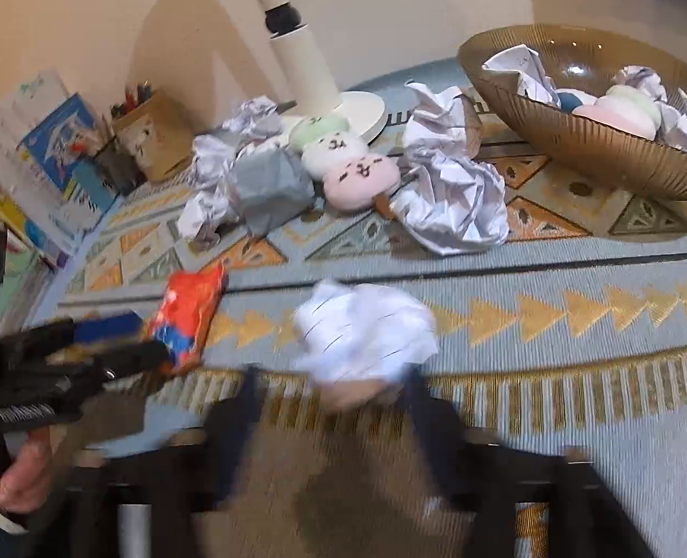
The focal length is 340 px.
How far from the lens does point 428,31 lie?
294mm

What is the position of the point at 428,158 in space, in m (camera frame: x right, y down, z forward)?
(0.045, -0.063, 0.165)

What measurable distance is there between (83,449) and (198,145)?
293 mm

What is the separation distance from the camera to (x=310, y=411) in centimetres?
15.3

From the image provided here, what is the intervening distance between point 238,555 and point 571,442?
15.7cm

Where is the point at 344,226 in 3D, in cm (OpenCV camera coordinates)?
(0.1, -3.5, 22.7)

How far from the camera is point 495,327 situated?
5.86 inches

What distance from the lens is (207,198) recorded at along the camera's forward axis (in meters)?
0.242

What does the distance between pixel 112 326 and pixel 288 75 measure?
0.286 metres

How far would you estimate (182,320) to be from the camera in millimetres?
192

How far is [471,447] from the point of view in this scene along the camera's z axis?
0.254 ft

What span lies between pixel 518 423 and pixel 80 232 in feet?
1.967

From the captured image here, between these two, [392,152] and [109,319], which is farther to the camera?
[392,152]

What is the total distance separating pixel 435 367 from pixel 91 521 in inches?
5.65

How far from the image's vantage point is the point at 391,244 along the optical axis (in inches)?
8.00

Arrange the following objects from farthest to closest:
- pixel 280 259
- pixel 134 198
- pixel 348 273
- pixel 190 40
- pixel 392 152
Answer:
pixel 134 198, pixel 190 40, pixel 392 152, pixel 280 259, pixel 348 273

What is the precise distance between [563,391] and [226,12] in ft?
1.555

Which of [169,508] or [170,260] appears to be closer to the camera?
[169,508]

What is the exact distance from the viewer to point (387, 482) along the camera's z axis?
0.397 ft

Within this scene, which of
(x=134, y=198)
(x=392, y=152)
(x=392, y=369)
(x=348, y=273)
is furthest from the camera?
(x=134, y=198)

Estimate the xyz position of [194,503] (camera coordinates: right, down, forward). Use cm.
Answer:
(-3.5, 5.4, 6.1)

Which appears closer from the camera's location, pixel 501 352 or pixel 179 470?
pixel 179 470

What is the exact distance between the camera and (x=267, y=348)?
7.25 inches
